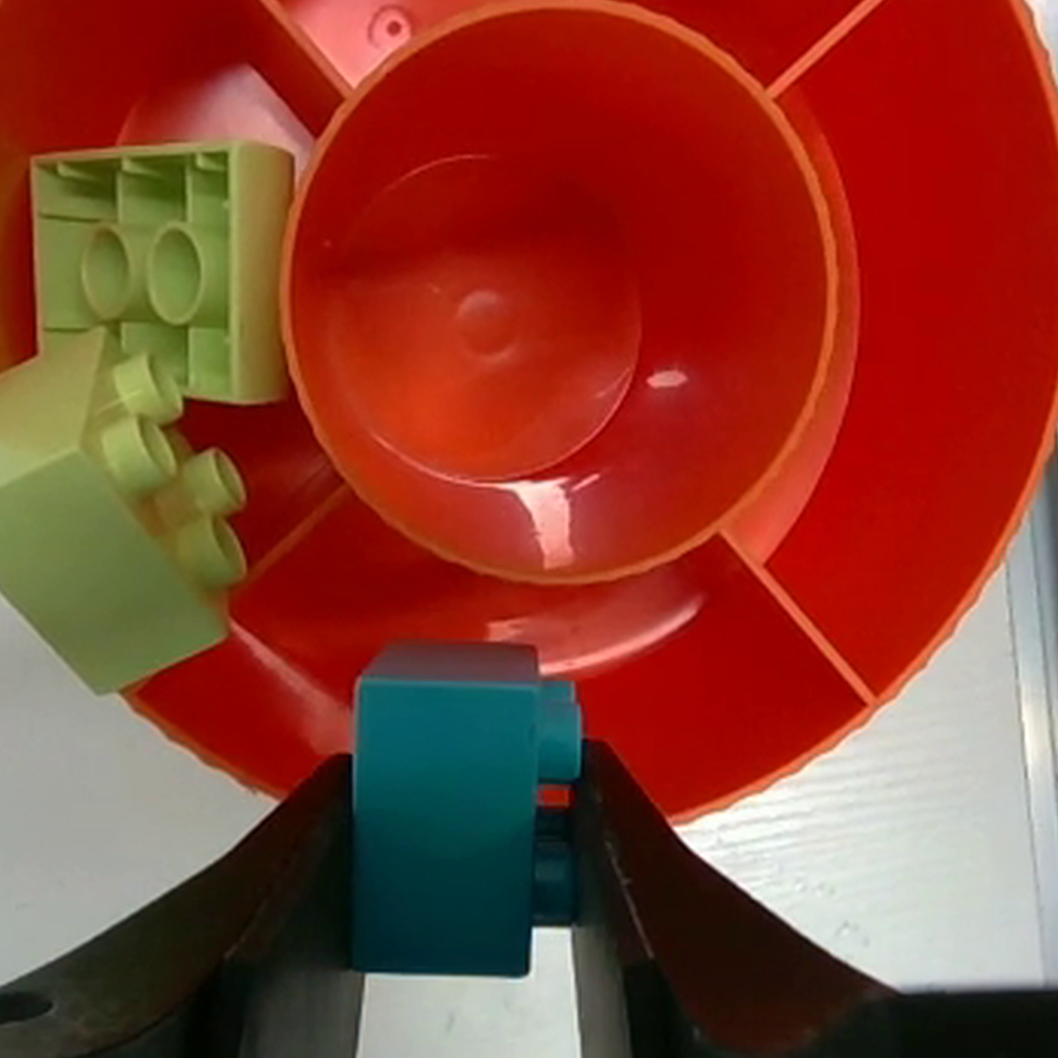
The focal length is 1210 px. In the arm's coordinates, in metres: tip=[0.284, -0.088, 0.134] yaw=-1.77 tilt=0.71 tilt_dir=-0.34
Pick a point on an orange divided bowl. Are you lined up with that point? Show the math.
Orange divided bowl: pixel (679, 256)
Spot straight below the gripper: (471, 771)
Gap right in the picture: about 0.040 m
Gap up in the picture: about 0.068 m
Picture right, in the arm's axes = (cos(yaw), sin(yaw)) = (cos(-1.77), sin(-1.77)) = (-0.198, -0.980)
Picture up, in the arm's axes = (-sin(yaw), cos(yaw)) = (0.980, -0.198)
Move = gap right * picture right + gap up * picture up = 0.040 * (-0.198, -0.980) + 0.068 * (0.980, -0.198) = (0.059, -0.053) m
Target = tip + move = (0.284, -0.088) + (0.059, -0.053) = (0.343, -0.141) m
Length of the move = sqrt(0.059^2 + (-0.053)^2) = 0.079 m
Lined up (within 0.02 m)? 0.079 >= 0.02, so no
